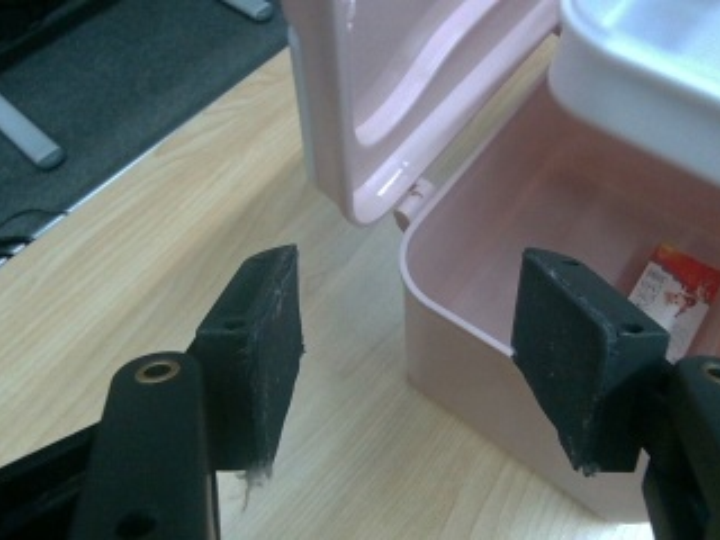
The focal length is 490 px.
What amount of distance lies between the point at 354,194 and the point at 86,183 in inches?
49.34

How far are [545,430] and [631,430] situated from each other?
142 mm

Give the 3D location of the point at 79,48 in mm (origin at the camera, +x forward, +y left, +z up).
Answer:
(1496, 866, 686)

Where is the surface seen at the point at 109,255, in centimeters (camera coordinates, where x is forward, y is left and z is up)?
(35.4, 18.2, 1.1)

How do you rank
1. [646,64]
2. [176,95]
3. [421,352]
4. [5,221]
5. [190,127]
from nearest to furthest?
1. [646,64]
2. [421,352]
3. [190,127]
4. [5,221]
5. [176,95]

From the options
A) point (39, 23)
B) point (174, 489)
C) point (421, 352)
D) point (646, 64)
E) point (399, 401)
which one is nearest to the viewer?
point (174, 489)

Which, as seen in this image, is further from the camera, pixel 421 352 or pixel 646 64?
pixel 421 352

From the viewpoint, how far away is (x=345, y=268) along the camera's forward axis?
1.101 feet

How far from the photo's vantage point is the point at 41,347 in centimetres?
32.0

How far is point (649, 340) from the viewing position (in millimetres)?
72

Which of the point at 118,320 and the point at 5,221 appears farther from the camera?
the point at 5,221

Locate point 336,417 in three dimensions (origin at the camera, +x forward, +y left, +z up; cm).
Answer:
(28.5, 1.4, -8.6)

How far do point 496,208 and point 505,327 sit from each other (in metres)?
0.08

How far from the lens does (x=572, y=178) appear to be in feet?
1.19

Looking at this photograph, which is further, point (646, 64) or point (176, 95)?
point (176, 95)

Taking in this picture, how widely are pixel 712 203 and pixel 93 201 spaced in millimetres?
444

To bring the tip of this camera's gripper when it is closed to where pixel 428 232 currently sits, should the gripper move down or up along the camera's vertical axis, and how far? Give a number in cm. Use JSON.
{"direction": "up", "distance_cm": 2.2}

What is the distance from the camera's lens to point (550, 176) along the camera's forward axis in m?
0.36

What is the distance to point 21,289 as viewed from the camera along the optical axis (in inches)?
13.53

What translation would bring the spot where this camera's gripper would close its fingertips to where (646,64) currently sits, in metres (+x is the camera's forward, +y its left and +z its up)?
(0.040, -0.080, 0.072)

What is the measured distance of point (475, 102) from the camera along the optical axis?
0.709 ft

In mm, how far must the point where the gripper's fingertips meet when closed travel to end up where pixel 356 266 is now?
224

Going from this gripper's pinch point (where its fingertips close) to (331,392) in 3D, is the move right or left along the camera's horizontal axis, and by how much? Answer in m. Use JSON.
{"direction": "left", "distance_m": 0.028}

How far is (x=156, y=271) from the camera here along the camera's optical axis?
1.128 ft

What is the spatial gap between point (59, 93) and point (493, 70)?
1.55 m

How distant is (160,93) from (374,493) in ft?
4.53

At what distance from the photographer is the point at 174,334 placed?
31.9 centimetres
